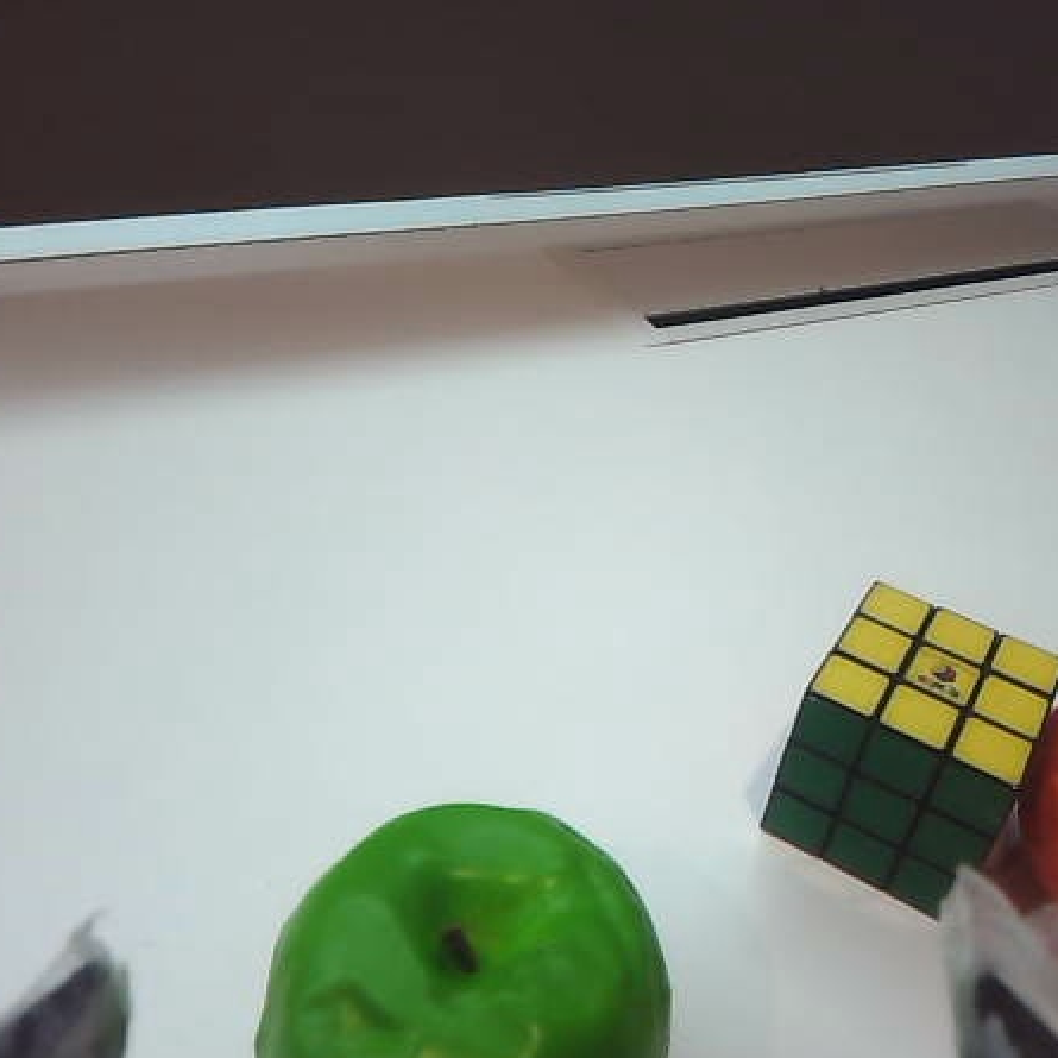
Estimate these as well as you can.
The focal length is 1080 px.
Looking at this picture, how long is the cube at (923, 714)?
7.8 cm
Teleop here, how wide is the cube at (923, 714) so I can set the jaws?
5.6 cm
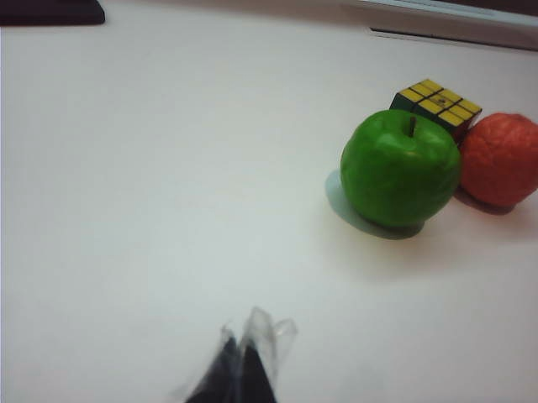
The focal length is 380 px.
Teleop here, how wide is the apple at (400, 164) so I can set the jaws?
7.5 cm
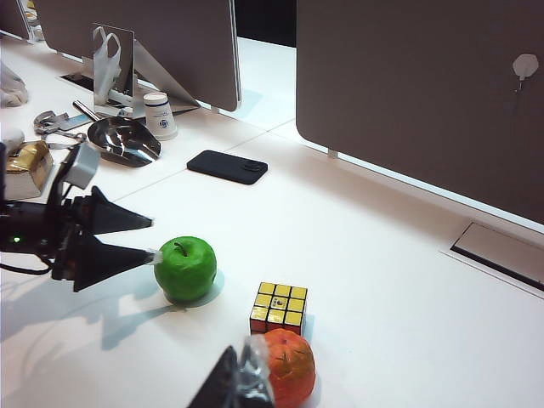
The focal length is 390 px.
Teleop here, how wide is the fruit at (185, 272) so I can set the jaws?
7.7 cm
